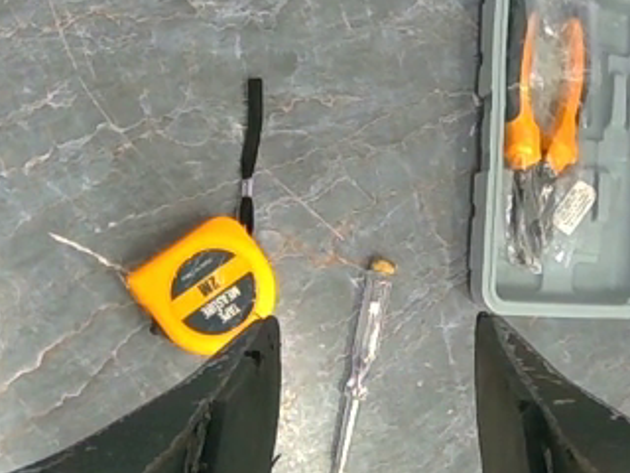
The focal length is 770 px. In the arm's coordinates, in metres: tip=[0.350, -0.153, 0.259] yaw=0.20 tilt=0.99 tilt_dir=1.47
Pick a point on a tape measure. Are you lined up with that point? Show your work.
Tape measure: pixel (209, 282)
Spot straight below the gripper: (173, 305)
Gap right in the picture: about 0.017 m
Gap up in the picture: about 0.011 m
Picture right, in the arm's axes = (cos(yaw), sin(yaw)) = (cos(0.20), sin(0.20)) = (0.980, 0.199)
Picture up, in the arm's axes = (-sin(yaw), cos(yaw)) = (-0.199, 0.980)
Move = gap right * picture right + gap up * picture up = 0.017 * (0.980, 0.199) + 0.011 * (-0.199, 0.980) = (0.014, 0.014) m
Target = tip + move = (0.350, -0.153) + (0.014, 0.014) = (0.364, -0.139) m
Length of the move = sqrt(0.014^2 + 0.014^2) = 0.01980 m
Lined up (within 0.02 m)? 0.01980 < 0.02, so yes
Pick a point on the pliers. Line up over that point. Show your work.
Pliers: pixel (538, 154)
Spot straight below the gripper: (173, 305)
Gap right in the picture: about 0.200 m
Gap up in the picture: about 0.083 m
Picture right, in the arm's axes = (cos(yaw), sin(yaw)) = (cos(0.20), sin(0.20)) = (0.980, 0.199)
Picture up, in the arm's axes = (-sin(yaw), cos(yaw)) = (-0.199, 0.980)
Move = gap right * picture right + gap up * picture up = 0.200 * (0.980, 0.199) + 0.083 * (-0.199, 0.980) = (0.179, 0.121) m
Target = tip + move = (0.350, -0.153) + (0.179, 0.121) = (0.529, -0.032) m
Length of the move = sqrt(0.179^2 + 0.121^2) = 0.216 m
Lined up before moving (within 0.02 m)? 0.216 >= 0.02, so no
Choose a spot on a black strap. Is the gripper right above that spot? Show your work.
Black strap: pixel (252, 83)
Spot straight below the gripper: (173, 305)
Gap right in the picture: about 0.040 m
Gap up in the picture: about 0.111 m
Picture right, in the arm's axes = (cos(yaw), sin(yaw)) = (cos(0.20), sin(0.20)) = (0.980, 0.199)
Picture up, in the arm's axes = (-sin(yaw), cos(yaw)) = (-0.199, 0.980)
Move = gap right * picture right + gap up * picture up = 0.040 * (0.980, 0.199) + 0.111 * (-0.199, 0.980) = (0.017, 0.117) m
Target = tip + move = (0.350, -0.153) + (0.017, 0.117) = (0.367, -0.036) m
Length of the move = sqrt(0.017^2 + 0.117^2) = 0.118 m
Lined up (within 0.02 m)? 0.118 >= 0.02, so no
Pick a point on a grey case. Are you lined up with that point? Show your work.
Grey case: pixel (613, 272)
Spot straight below the gripper: (173, 305)
Gap right in the picture: about 0.271 m
Gap up in the picture: about 0.017 m
Picture right, in the arm's axes = (cos(yaw), sin(yaw)) = (cos(0.20), sin(0.20)) = (0.980, 0.199)
Picture up, in the arm's axes = (-sin(yaw), cos(yaw)) = (-0.199, 0.980)
Move = gap right * picture right + gap up * picture up = 0.271 * (0.980, 0.199) + 0.017 * (-0.199, 0.980) = (0.262, 0.071) m
Target = tip + move = (0.350, -0.153) + (0.262, 0.071) = (0.612, -0.082) m
Length of the move = sqrt(0.262^2 + 0.071^2) = 0.271 m
Lined up (within 0.02 m)? 0.271 >= 0.02, so no
